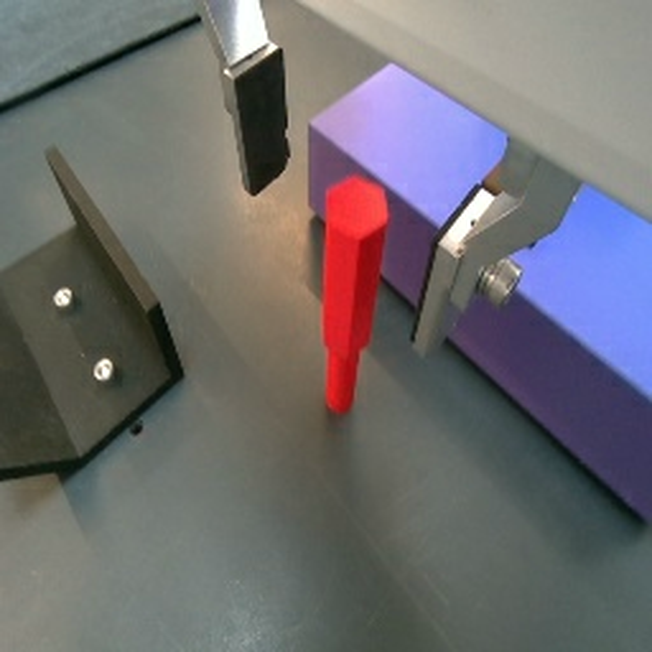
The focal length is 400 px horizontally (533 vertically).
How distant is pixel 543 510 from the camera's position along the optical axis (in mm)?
187

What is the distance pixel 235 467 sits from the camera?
0.638ft

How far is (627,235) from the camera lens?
19.7 centimetres

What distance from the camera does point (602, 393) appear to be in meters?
0.17

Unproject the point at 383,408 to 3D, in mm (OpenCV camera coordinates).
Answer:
(34, 33, 210)

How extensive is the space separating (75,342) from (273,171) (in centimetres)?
13.3

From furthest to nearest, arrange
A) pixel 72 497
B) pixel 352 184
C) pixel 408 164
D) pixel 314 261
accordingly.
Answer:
1. pixel 314 261
2. pixel 408 164
3. pixel 72 497
4. pixel 352 184

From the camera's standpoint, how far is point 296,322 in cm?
23.5

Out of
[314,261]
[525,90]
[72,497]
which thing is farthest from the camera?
[314,261]

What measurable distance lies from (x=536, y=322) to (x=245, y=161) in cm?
14.0

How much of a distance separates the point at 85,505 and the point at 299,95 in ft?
0.93

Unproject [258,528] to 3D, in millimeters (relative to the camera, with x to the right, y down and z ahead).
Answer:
(-28, 70, 182)

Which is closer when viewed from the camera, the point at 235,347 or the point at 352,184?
the point at 352,184

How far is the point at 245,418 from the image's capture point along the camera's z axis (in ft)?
0.68

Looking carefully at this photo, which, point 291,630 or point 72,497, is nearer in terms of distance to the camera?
point 291,630

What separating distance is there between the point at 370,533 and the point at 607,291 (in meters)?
0.14

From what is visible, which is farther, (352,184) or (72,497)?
(72,497)

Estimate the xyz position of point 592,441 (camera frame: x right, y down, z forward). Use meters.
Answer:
(0.128, 0.041, 0.184)

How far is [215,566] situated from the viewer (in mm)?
174

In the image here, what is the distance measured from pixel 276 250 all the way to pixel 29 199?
0.594ft

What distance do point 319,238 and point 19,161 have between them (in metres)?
0.23

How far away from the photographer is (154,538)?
0.18 meters

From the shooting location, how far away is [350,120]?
0.773 ft
